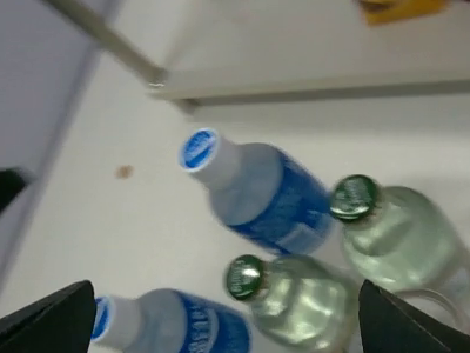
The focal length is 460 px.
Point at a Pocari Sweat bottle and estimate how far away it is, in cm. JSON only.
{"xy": [180, 339], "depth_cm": 28.3}
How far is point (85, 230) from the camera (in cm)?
69.4
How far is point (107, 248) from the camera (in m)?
0.641
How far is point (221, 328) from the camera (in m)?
0.308
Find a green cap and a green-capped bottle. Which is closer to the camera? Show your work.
Green cap: pixel (355, 193), depth ≈ 23.7 cm
Green-capped bottle: pixel (303, 301), depth ≈ 27.7 cm
Comparison: 23.7 < 27.7
Closer to the camera: green cap
